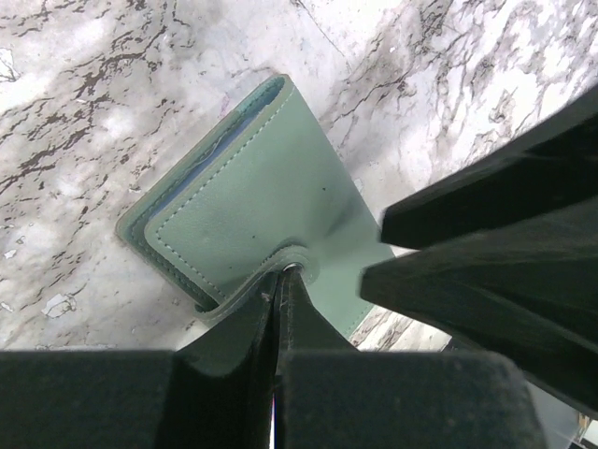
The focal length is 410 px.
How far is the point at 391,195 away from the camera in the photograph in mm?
210

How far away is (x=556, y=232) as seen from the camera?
9.4cm

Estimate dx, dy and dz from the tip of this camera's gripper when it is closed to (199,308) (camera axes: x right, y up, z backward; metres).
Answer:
(-0.030, -0.011, -0.001)

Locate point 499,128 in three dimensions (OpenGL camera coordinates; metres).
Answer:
(0.130, 0.062, -0.262)

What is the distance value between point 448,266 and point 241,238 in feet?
0.218

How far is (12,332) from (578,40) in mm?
387

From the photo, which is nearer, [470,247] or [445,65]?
[470,247]

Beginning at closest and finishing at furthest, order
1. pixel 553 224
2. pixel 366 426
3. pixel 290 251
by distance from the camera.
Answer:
pixel 366 426 → pixel 553 224 → pixel 290 251

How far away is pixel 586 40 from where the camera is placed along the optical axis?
312 mm

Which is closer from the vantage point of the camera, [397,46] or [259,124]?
[259,124]

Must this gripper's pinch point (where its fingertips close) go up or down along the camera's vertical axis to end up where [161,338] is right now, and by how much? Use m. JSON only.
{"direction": "down", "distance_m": 0.021}

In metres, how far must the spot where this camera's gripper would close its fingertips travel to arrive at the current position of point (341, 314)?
0.042

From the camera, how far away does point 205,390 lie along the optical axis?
0.139 feet

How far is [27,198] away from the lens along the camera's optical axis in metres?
0.112

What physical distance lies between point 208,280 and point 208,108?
5.8 cm

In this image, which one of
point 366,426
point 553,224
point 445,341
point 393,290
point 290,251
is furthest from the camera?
point 445,341

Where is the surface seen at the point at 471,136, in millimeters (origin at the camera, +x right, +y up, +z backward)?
(103, 53, -243)

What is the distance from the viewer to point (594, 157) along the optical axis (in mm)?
111

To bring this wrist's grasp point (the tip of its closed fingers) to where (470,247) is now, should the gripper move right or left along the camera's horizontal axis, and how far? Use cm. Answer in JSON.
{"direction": "right", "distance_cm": 5.4}

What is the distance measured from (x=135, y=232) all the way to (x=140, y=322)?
0.113 ft

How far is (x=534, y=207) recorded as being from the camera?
125mm

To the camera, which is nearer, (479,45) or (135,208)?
(135,208)

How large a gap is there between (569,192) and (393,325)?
0.470 feet

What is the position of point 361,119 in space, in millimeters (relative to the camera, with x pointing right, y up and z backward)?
(28, 47, -183)

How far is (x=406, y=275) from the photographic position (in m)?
0.122

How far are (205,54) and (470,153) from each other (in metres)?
0.178

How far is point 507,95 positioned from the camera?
0.258 m
